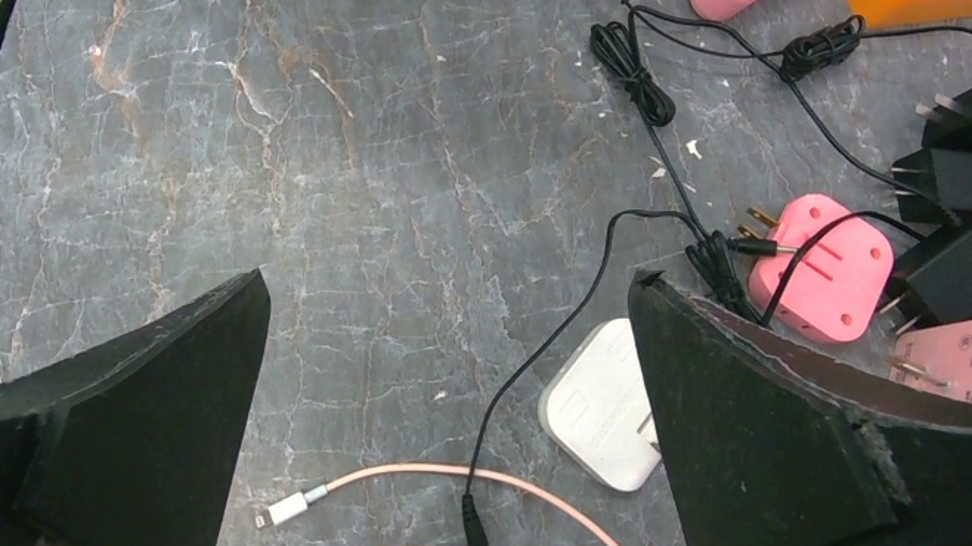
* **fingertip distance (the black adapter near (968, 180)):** 32 centimetres.
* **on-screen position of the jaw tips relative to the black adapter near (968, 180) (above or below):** Below.
